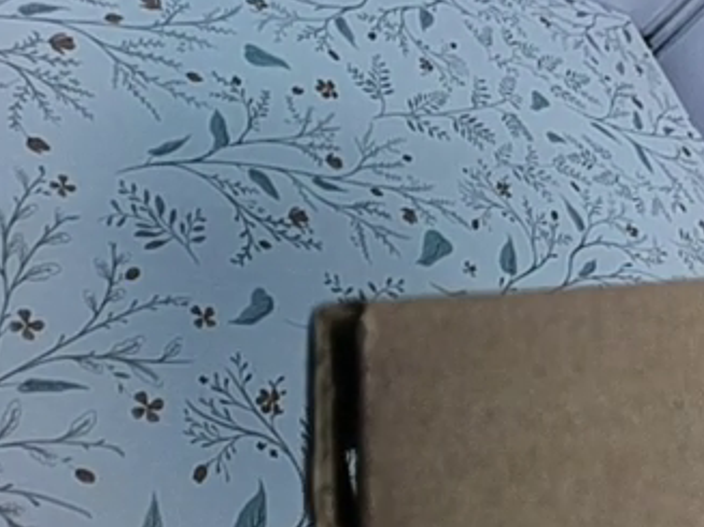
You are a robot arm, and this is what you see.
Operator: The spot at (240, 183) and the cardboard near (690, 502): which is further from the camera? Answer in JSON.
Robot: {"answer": "spot at (240, 183)"}
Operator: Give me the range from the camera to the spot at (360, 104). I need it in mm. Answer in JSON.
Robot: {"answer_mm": 475}
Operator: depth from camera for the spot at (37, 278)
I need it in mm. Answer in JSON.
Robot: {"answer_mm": 306}
